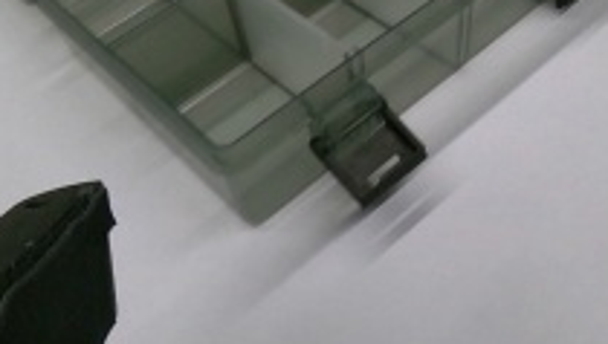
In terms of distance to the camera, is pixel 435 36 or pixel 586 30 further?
pixel 586 30

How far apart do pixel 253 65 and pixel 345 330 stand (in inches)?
4.43

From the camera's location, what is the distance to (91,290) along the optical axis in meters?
0.092

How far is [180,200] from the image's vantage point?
0.210 metres

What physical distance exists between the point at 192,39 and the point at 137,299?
9.4cm

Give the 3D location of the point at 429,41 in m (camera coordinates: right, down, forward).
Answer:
(0.040, -0.041, 0.203)

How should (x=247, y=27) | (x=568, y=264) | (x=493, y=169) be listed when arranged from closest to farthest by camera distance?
(x=568, y=264), (x=493, y=169), (x=247, y=27)

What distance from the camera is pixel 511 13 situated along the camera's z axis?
0.231 meters

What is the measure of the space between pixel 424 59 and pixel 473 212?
0.053 meters

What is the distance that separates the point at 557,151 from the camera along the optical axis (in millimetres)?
201

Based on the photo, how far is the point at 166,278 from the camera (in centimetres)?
19.2

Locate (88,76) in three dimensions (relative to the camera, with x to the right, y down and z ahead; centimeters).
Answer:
(-8.5, -3.7, 25.4)

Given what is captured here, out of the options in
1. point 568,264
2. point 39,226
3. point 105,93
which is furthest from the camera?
point 105,93

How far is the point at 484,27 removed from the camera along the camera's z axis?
0.224 metres

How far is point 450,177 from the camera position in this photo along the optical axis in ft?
0.657

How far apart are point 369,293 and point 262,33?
0.318 feet

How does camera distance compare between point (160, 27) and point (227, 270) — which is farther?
point (160, 27)

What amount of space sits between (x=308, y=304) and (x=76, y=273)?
0.331 feet

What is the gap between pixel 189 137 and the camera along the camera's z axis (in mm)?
175

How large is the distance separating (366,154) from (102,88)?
4.66 inches

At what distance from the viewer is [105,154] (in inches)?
8.96

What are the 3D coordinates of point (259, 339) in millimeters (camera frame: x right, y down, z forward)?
(-13, 48, 176)
